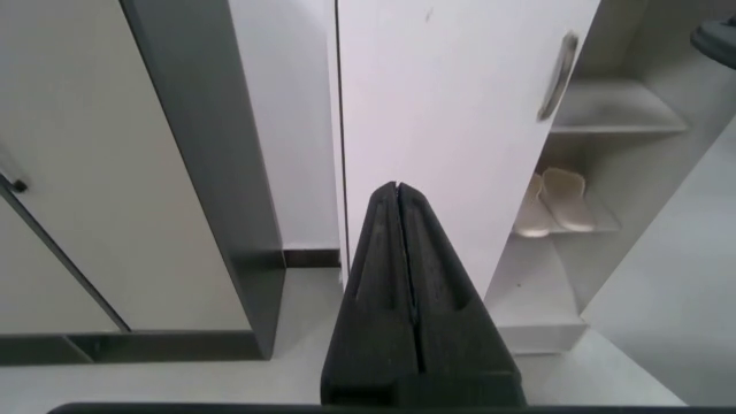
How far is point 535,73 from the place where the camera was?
1.263ft

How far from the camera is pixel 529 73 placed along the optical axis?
0.385 m

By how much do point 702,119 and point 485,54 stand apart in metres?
0.353

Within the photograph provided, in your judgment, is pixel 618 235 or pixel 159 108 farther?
pixel 618 235

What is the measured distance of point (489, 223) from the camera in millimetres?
547

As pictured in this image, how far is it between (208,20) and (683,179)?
68.9cm

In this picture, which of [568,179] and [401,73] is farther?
[568,179]

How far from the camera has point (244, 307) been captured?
2.270 feet

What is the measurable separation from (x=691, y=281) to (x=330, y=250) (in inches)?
28.79

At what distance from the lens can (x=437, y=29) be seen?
0.350 m

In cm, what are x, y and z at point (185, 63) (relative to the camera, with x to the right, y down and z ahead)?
(-21.0, -17.5, 44.6)

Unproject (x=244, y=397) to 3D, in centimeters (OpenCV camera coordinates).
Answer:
(-25.4, 39.2, 80.7)

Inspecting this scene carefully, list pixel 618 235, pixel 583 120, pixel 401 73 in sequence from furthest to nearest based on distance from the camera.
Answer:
pixel 618 235 → pixel 583 120 → pixel 401 73

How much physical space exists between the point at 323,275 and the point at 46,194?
0.639 meters

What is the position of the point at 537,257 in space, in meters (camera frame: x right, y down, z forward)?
(0.401, 0.102, 0.876)

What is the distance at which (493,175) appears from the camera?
1.581 ft

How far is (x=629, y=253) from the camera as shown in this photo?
620mm

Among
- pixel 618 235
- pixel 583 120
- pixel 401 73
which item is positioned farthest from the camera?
pixel 618 235

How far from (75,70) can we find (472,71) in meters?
0.394

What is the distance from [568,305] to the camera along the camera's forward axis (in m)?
0.793

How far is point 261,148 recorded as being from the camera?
30.86 inches

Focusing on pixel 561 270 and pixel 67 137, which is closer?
pixel 67 137

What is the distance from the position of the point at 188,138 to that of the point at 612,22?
680mm
